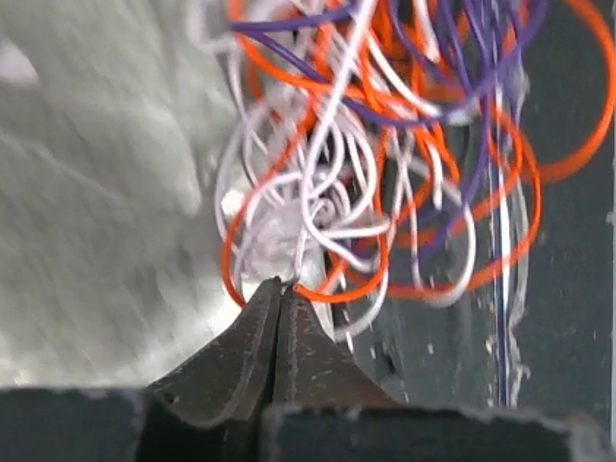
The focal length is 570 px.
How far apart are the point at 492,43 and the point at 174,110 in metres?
0.099

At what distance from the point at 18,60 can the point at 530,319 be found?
188mm

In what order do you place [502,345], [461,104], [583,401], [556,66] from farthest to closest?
[583,401], [502,345], [556,66], [461,104]

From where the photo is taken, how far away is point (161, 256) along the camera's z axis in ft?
0.527

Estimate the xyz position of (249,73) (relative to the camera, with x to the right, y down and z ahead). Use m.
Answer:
(-0.016, -0.044, 0.158)

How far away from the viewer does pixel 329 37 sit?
0.148 m

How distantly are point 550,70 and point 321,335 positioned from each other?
5.45 inches

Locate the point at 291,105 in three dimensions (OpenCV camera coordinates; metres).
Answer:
(-0.004, -0.034, 0.158)

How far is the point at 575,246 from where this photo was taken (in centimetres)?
21.6

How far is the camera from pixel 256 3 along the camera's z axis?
0.152 m

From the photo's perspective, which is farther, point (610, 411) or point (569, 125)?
point (610, 411)

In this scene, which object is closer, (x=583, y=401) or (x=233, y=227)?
(x=233, y=227)

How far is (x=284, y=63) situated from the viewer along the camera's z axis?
0.157 metres

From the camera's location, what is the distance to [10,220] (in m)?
0.144

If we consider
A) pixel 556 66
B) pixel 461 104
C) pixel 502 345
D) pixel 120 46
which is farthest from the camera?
pixel 502 345

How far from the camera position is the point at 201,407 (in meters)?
0.073

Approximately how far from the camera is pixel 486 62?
0.579 ft

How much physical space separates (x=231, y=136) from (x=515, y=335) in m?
0.131

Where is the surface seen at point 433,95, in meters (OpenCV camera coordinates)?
(0.037, -0.039, 0.167)

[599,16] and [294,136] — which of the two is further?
[599,16]

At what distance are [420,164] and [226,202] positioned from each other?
0.063 m

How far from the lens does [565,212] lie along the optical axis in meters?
0.210
